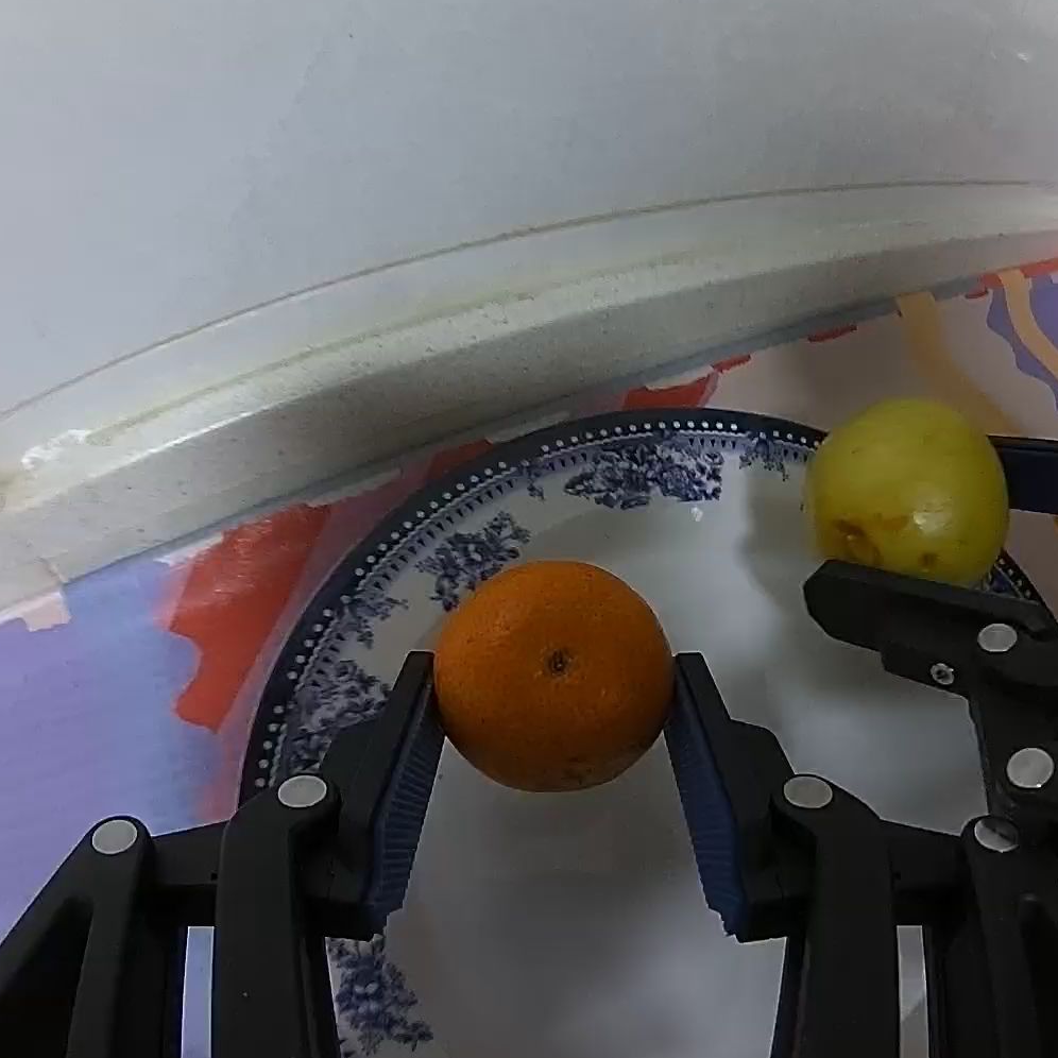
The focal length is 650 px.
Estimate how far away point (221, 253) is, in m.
0.123
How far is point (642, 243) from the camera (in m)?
0.173
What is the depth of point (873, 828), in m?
0.065
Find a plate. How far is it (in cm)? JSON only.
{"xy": [551, 1002], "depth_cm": 10.5}
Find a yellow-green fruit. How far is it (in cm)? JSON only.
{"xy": [906, 484], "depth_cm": 11.7}
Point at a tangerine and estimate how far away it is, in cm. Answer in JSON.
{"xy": [551, 671], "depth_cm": 9.3}
